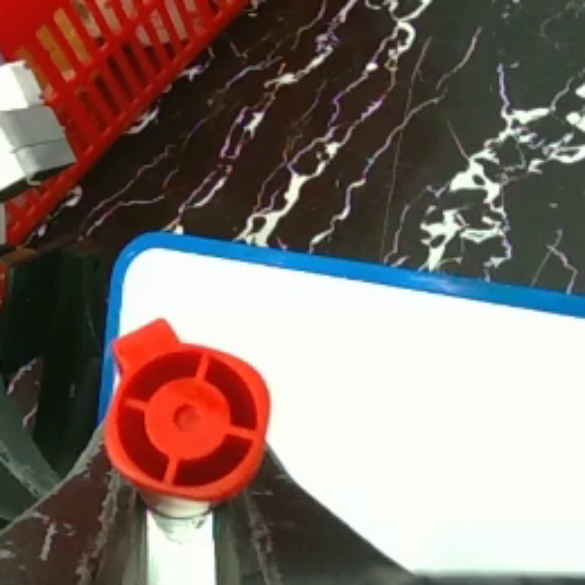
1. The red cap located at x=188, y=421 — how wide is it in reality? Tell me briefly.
About 0.017 meters.
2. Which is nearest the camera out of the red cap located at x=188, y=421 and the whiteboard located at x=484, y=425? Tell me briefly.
The red cap sits closer.
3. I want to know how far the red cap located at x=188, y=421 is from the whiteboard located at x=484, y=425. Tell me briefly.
About 0.180 meters.
